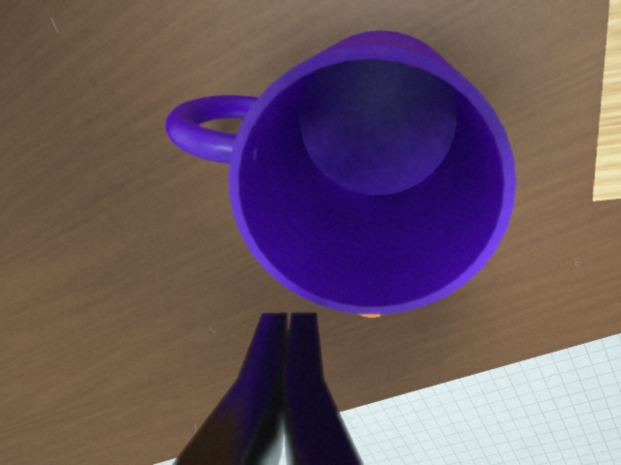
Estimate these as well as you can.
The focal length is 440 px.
The camera sees the mug seen at (363, 173) at a depth of 9.0 inches.
Point (364, 145) lies at roughly 8.8 inches from the camera.
The distance between the camera and point (25, 389) comes out to 14.1 inches.
The distance between the camera and point (617, 459) comes out to 46.7 inches.
Between the mug seen at (363, 173) and point (580, 55), the distance is 4.3 inches.
Along the camera's viewing axis, point (54, 259) is 11.5 inches out.
The distance between the lens and point (147, 282) is 11.4 inches.
